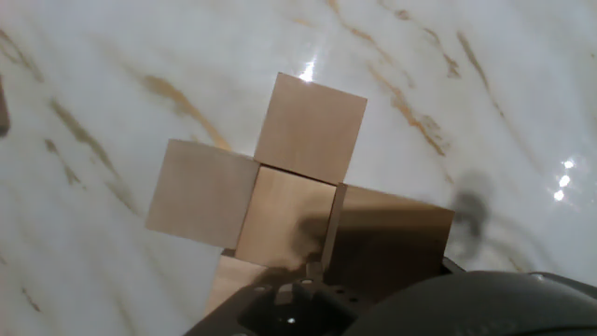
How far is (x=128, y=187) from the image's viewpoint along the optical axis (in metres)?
0.322

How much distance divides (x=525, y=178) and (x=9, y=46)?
40.4 cm

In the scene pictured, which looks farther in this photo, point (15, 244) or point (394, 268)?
point (15, 244)

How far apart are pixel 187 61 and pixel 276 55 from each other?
0.067m

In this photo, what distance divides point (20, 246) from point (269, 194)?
0.208 metres

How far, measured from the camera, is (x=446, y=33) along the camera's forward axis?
319 mm

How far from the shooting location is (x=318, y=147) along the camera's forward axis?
26.1 centimetres

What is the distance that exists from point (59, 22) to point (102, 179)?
0.121 m

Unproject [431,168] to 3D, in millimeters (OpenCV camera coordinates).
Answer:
(97, -1, 323)

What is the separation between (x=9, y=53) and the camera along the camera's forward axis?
12.50 inches

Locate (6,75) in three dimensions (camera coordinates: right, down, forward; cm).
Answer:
(-22.4, -7.1, 31.8)

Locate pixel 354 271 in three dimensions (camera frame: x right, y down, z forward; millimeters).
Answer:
(22, 45, 188)

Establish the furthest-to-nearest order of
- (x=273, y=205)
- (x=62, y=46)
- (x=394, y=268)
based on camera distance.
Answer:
1. (x=62, y=46)
2. (x=273, y=205)
3. (x=394, y=268)

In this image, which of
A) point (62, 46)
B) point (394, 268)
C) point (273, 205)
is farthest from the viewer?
point (62, 46)

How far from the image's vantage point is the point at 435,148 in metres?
0.322

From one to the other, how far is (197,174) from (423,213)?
141 mm

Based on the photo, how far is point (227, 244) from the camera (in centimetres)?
26.3

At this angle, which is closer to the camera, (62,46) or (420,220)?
(420,220)

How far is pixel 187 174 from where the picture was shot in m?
0.261

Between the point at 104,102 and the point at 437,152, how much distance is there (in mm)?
256

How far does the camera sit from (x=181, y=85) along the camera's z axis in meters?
0.319

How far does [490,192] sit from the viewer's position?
324 millimetres
